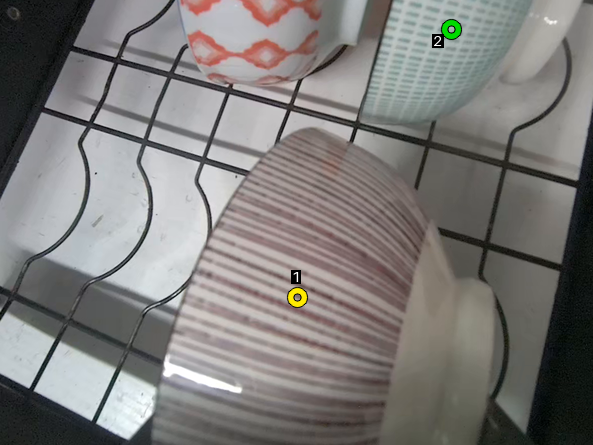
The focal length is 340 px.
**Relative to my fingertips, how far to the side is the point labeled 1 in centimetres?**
0.5 left

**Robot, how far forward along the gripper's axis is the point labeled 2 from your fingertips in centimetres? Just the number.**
4.6

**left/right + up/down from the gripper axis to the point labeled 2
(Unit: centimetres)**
3.6 right, then 8.3 up

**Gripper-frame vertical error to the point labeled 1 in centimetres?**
4.5 up

